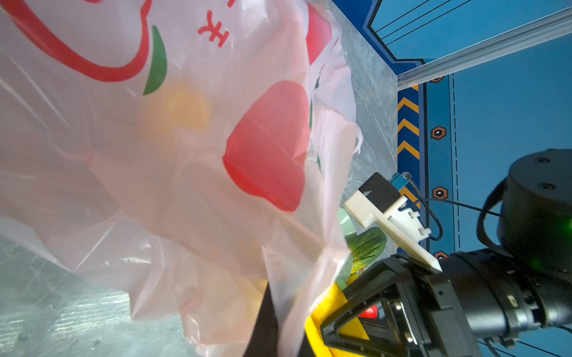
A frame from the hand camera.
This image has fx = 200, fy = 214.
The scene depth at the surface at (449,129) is 67.8 centimetres.
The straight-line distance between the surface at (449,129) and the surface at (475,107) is 8.2 centimetres.
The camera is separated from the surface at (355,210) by 19.4 centimetres.
